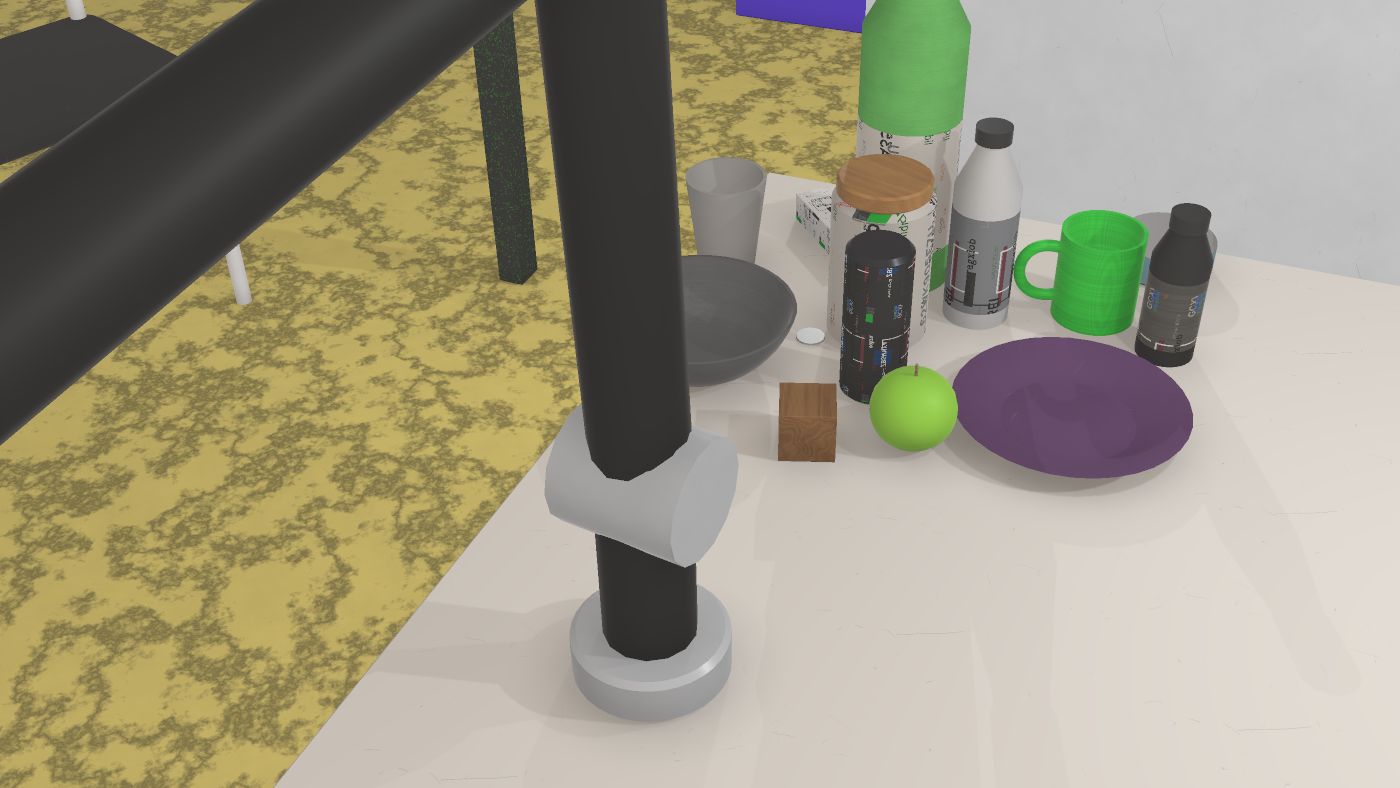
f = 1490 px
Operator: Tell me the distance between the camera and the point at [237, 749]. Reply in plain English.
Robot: In this image, the depth of the point at [237, 749] is roughly 1.93 m.
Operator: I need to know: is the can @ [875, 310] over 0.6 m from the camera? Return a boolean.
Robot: True
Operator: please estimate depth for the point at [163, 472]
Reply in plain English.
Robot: In camera coordinates, the point at [163, 472] has a depth of 2.39 m.
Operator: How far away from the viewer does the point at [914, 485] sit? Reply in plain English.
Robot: Measured from the camera, the point at [914, 485] is 1.10 m away.
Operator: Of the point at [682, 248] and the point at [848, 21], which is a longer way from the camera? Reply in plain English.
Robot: Of the point at [682, 248] and the point at [848, 21], the more remote from the camera is the point at [848, 21].
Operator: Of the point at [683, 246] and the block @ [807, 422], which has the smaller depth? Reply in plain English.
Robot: Depth-wise, of the point at [683, 246] and the block @ [807, 422], the nearer is the block @ [807, 422].
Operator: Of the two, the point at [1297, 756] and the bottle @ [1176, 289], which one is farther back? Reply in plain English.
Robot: Of the point at [1297, 756] and the bottle @ [1176, 289], the more remote from the camera is the bottle @ [1176, 289].
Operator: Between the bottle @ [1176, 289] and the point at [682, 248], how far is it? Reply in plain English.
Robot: The distance of the point at [682, 248] from the bottle @ [1176, 289] is about 1.81 m.
